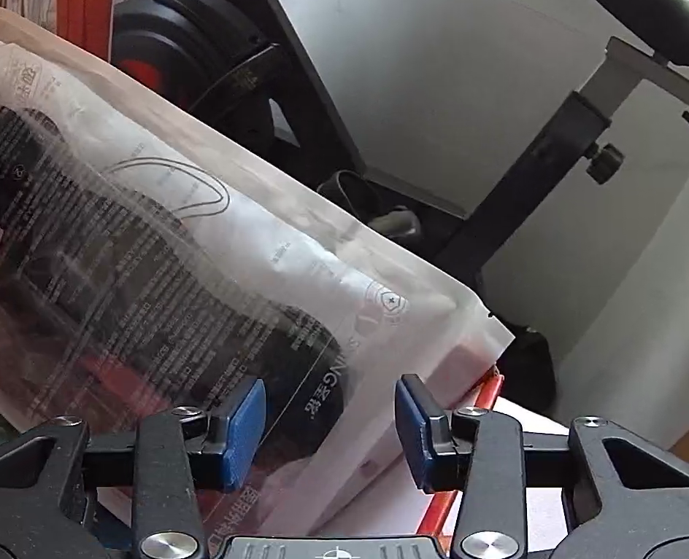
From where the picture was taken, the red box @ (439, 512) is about fifteen centimetres away.
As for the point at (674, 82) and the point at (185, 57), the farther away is the point at (185, 57).
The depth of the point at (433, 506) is sixteen centimetres.
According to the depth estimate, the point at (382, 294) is nineteen centimetres from the camera.
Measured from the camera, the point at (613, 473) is seven centimetres away.
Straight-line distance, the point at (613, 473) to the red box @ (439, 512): nine centimetres.
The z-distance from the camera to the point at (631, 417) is sixty-two centimetres.
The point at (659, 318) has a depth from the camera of sixty-nine centimetres.
